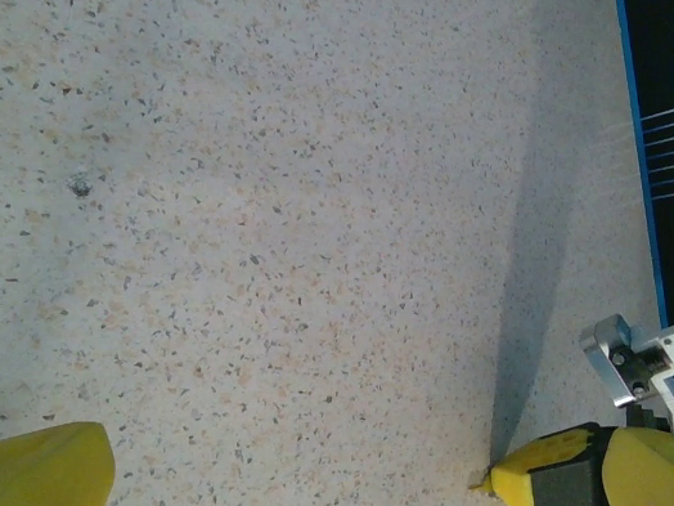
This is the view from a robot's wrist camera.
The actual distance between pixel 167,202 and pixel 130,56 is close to 5.7 centimeters.
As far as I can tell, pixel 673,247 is 64.6 centimeters from the camera.
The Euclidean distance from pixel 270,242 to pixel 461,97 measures 20.0 centimeters.
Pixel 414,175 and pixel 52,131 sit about 19.3 centimeters from each other.
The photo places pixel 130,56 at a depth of 19.1 centimeters.
